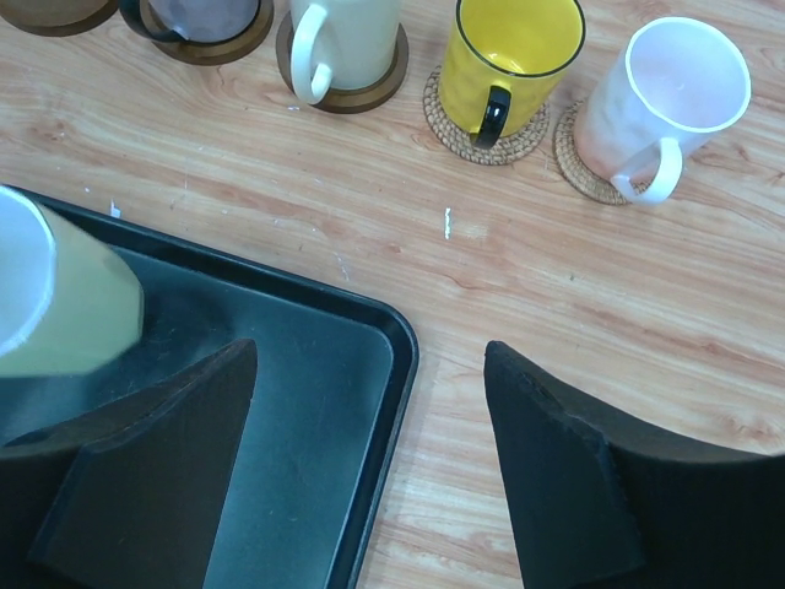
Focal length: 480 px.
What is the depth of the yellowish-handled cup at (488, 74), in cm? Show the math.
True size ≈ 9.0 cm
Opposite edges: (440, 74), (563, 74)
Apparent size = 563 − 440 = 123 px
Depth = focal length × true size / apparent size = 480 × 9.0 / 123 = 35.1 cm
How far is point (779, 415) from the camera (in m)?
0.367
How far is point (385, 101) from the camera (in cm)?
39.3
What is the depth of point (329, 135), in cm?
38.4
